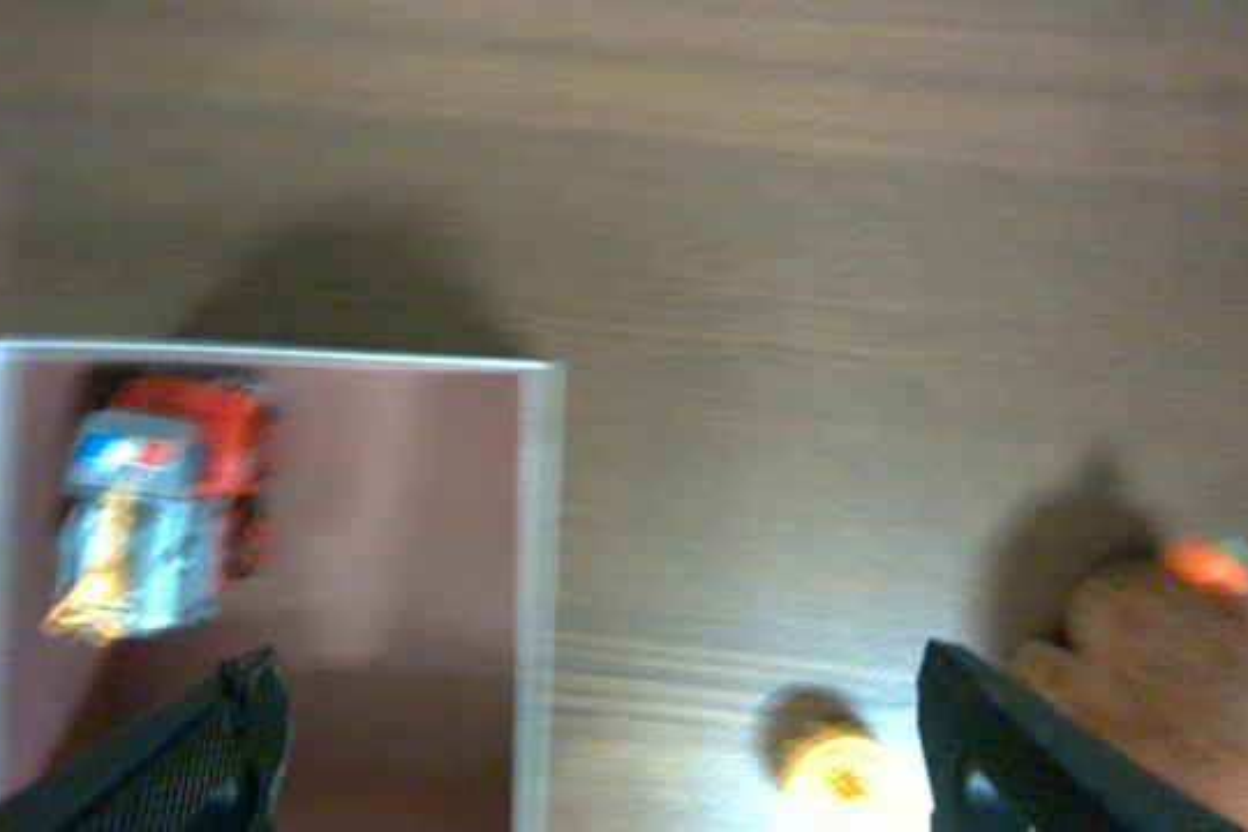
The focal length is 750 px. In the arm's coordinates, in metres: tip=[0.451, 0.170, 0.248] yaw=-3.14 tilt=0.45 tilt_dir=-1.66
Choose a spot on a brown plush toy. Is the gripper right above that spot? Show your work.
Brown plush toy: at (1175, 671)
Going straight down, the gripper lands at: (561, 501)
Error right in the image ≈ 0.250 m
Error up in the image ≈ -0.063 m
Image right, in the arm's axes = (cos(yaw), sin(yaw)) = (cos(-3.14), sin(-3.14)) = (-1.000, -0.002)
Image up, in the arm's axes = (-sin(yaw), cos(yaw)) = (0.002, -1.000)
Move = error right * image right + error up * image up = 0.250 * (-1.000, -0.002) + (-0.063) * (0.002, -1.000) = (-0.250, 0.062) m
Target = tip + move = (0.451, 0.170) + (-0.250, 0.062) = (0.201, 0.232) m
Length of the move = sqrt((-0.250)^2 + 0.062^2) = 0.258 m
Lined up (within 0.02 m)? 0.258 >= 0.02, so no
